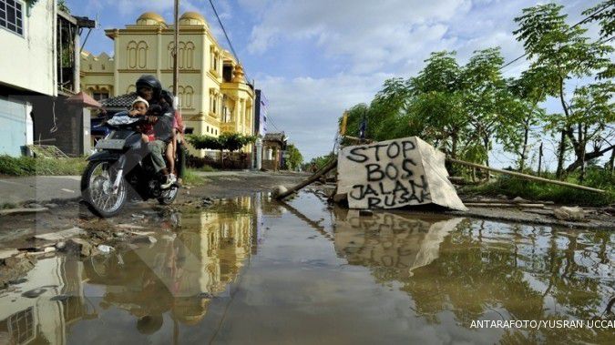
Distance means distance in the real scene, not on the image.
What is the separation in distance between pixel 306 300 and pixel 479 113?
1166 cm

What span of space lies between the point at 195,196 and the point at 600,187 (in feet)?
29.4

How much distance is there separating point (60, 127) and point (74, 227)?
14.7 m

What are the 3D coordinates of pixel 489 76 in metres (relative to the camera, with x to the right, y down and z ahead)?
(6.59, -3.49, 12.70)

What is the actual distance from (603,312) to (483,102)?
11.0 meters

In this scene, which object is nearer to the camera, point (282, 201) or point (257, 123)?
point (282, 201)

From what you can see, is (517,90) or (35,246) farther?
(517,90)

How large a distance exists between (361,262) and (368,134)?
29.0 metres

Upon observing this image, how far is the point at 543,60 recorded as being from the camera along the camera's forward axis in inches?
409

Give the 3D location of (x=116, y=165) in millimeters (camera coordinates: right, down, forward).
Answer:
(-2290, -87, 4203)

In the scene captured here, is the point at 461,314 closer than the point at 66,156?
Yes

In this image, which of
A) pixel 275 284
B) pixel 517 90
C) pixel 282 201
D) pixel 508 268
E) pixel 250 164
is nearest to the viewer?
pixel 275 284

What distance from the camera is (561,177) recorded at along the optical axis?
9711 mm

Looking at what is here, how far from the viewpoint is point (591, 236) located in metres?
4.35

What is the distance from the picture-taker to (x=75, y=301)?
5.95 feet

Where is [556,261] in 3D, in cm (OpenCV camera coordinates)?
(208, 75, 294)

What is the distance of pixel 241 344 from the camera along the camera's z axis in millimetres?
1435

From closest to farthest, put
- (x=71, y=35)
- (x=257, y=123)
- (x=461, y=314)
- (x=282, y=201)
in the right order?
(x=461, y=314) < (x=282, y=201) < (x=71, y=35) < (x=257, y=123)

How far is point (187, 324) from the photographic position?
159cm

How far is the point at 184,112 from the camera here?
30.1 metres

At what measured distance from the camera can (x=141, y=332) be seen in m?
1.51

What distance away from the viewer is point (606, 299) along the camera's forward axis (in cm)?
207

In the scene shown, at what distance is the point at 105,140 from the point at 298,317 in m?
3.53
